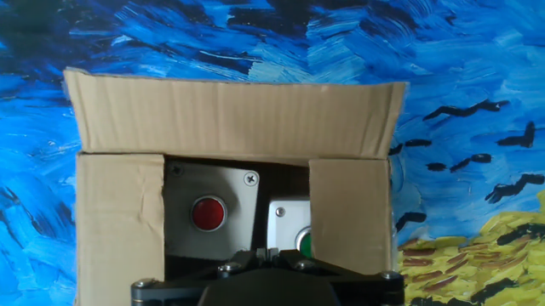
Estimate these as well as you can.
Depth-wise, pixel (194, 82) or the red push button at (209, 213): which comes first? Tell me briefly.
It looks like pixel (194, 82) is nearer.

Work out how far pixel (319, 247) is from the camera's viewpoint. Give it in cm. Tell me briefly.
Approximately 25.6 centimetres.

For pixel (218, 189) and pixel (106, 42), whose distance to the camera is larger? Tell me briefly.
Pixel (106, 42), I'd say.

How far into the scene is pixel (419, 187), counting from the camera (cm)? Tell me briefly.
Roughly 40.3 centimetres.

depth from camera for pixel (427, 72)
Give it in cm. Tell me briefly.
Around 41.2 centimetres.

